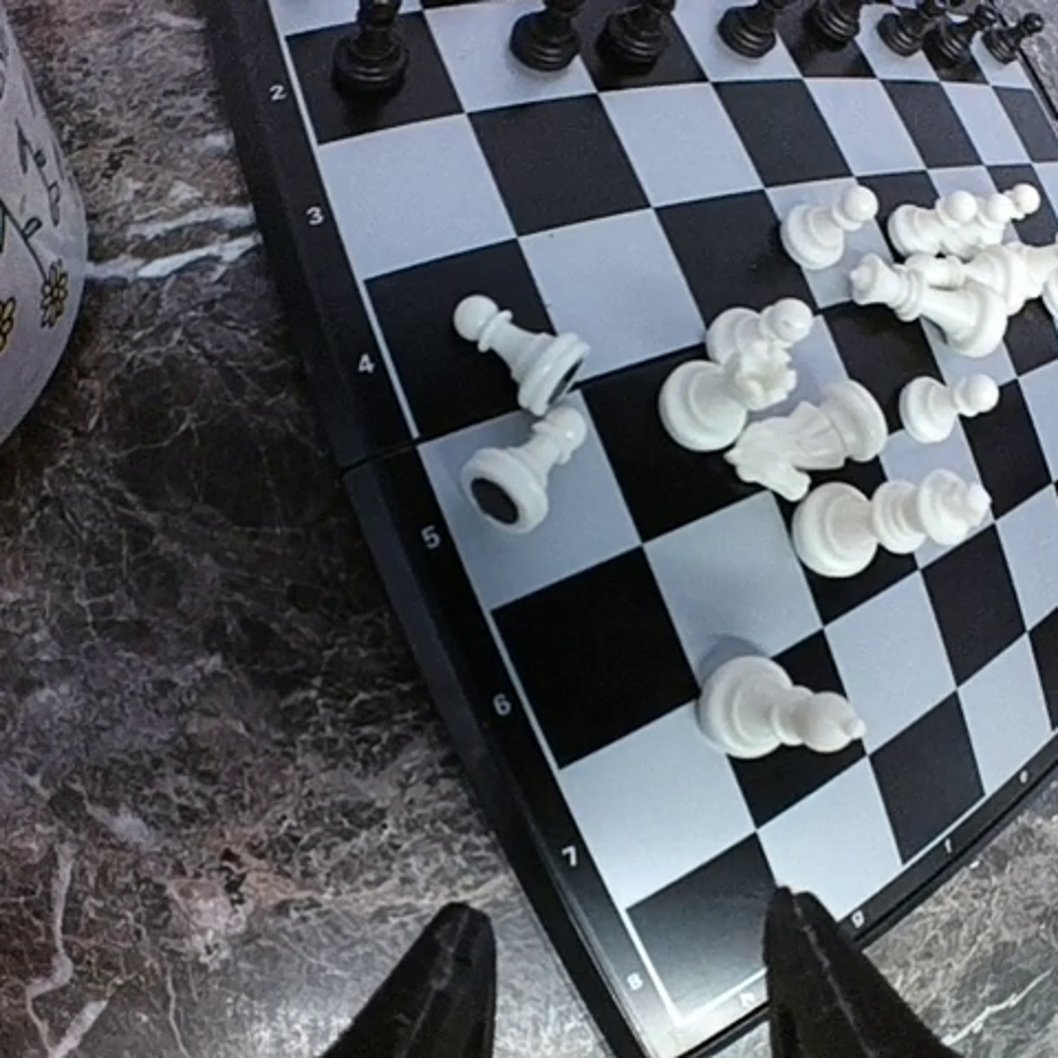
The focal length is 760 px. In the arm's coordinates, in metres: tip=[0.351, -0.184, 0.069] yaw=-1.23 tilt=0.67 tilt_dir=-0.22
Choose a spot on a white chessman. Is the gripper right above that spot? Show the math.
White chessman: at (752, 710)
Spot straight below the gripper: (544, 858)
Error right in the picture: about 0.037 m
Error up in the picture: about 0.027 m
Picture right, in the arm's axes = (cos(yaw), sin(yaw)) = (cos(-1.23), sin(-1.23)) = (0.334, -0.942)
Picture up, in the arm's axes = (-sin(yaw), cos(yaw)) = (0.942, 0.334)
Move = error right * picture right + error up * picture up = 0.037 * (0.334, -0.942) + 0.027 * (0.942, 0.334) = (0.038, -0.026) m
Target = tip + move = (0.351, -0.184) + (0.038, -0.026) = (0.389, -0.210) m
Length of the move = sqrt(0.038^2 + (-0.026)^2) = 0.046 m
Lined up (within 0.02 m)? 0.046 >= 0.02, so no
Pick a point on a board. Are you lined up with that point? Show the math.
Board: at (591, 197)
Spot straight below the gripper: (544, 858)
Error right in the picture: about 0.010 m
Error up in the picture: about 0.130 m
Picture right, in the arm's axes = (cos(yaw), sin(yaw)) = (cos(-1.23), sin(-1.23)) = (0.334, -0.942)
Picture up, in the arm's axes = (-sin(yaw), cos(yaw)) = (0.942, 0.334)
Move = error right * picture right + error up * picture up = 0.010 * (0.334, -0.942) + 0.130 * (0.942, 0.334) = (0.126, 0.034) m
Target = tip + move = (0.351, -0.184) + (0.126, 0.034) = (0.477, -0.150) m
Length of the move = sqrt(0.126^2 + 0.034^2) = 0.131 m
Lined up (within 0.02 m)? 0.131 >= 0.02, so no
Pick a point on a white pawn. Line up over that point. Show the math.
White pawn: at (503, 479)
Spot straight below the gripper: (544, 858)
Error right in the picture: about -0.010 m
Error up in the picture: about 0.066 m
Picture right, in the arm's axes = (cos(yaw), sin(yaw)) = (cos(-1.23), sin(-1.23)) = (0.334, -0.942)
Picture up, in the arm's axes = (-sin(yaw), cos(yaw)) = (0.942, 0.334)
Move = error right * picture right + error up * picture up = -0.010 * (0.334, -0.942) + 0.066 * (0.942, 0.334) = (0.059, 0.031) m
Target = tip + move = (0.351, -0.184) + (0.059, 0.031) = (0.410, -0.153) m
Length of the move = sqrt(0.059^2 + 0.031^2) = 0.067 m
Lined up already (within 0.02 m)? 0.067 >= 0.02, so no
